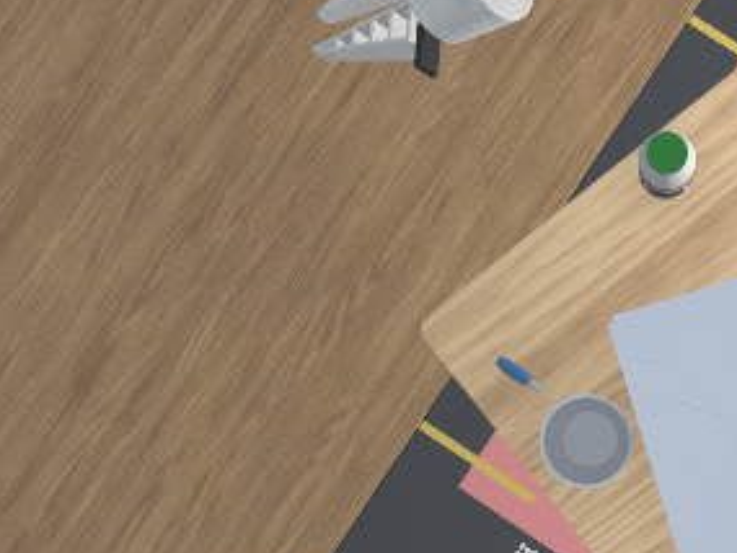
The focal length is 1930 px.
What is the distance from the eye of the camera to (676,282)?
150.9 cm

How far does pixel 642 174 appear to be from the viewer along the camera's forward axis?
1428 mm

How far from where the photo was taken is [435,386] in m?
2.230

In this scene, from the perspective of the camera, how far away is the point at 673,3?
2217 mm

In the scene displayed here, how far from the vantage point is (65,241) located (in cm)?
230.5

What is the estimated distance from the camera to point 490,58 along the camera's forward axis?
2.245 meters

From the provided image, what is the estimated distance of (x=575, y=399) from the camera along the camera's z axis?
1.436m

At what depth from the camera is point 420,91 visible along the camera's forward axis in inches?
88.77
